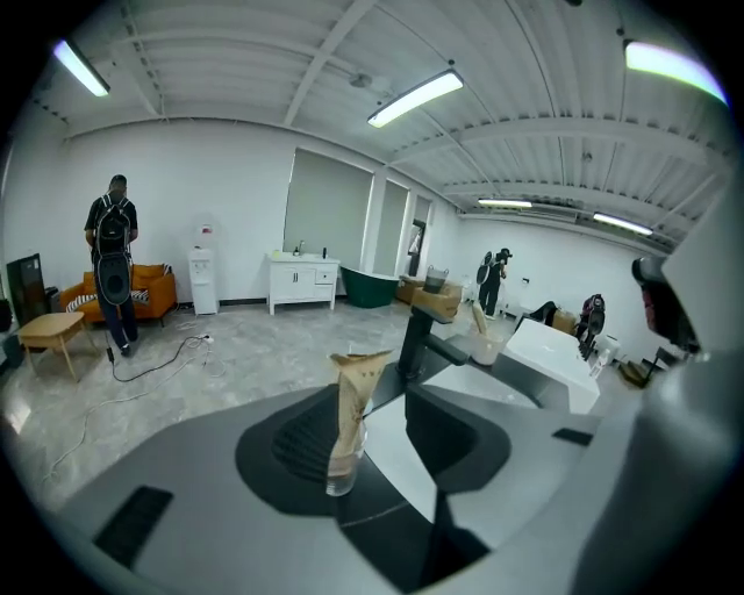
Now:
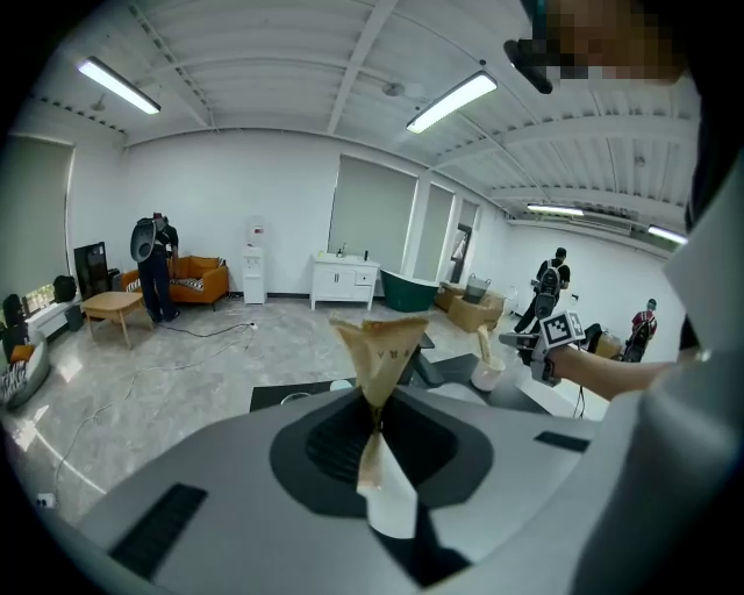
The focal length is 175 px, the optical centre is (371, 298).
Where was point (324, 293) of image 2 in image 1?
[283, 295]
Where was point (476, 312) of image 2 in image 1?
[438, 301]
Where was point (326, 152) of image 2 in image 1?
[281, 146]
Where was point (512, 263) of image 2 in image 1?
[464, 254]
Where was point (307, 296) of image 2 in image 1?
[264, 301]
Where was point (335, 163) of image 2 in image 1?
[290, 157]
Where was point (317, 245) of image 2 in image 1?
[272, 244]
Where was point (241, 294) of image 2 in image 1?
[190, 305]
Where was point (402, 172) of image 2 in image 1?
[359, 168]
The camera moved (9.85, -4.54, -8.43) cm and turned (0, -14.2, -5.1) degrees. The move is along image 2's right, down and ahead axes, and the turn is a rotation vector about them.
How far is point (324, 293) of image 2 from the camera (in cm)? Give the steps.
In image 1: (283, 295)
Lens distortion: small
Corrected for the turn = (283, 295) rotated by (0, 14.2, 5.1) degrees = (333, 290)
Parallax in x = 333 - 324 = 9 px, too small to triangulate
Depth ≈ 255.8 cm
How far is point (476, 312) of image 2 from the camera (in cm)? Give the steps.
In image 1: (438, 301)
Lens distortion: too large to triangulate
Depth ≈ 258.0 cm
